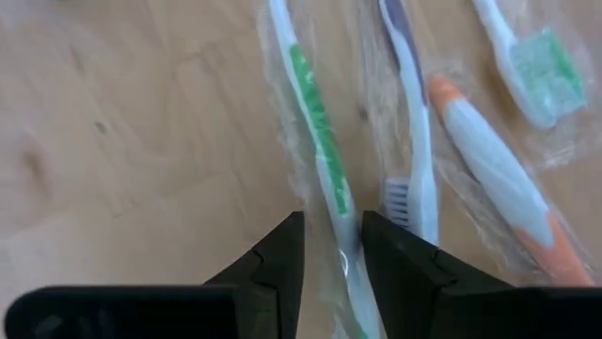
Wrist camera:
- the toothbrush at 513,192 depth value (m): 0.108
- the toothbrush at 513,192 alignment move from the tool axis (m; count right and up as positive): 0.065, 0.010
